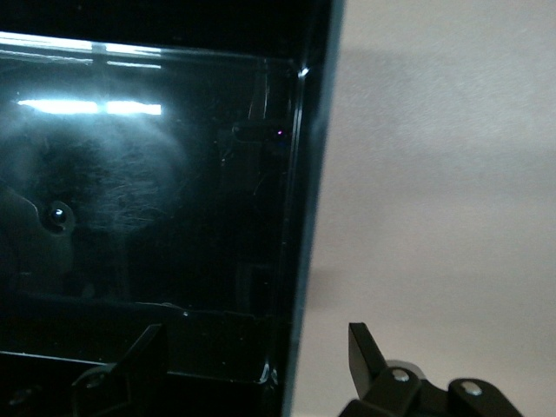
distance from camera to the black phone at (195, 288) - not in frame
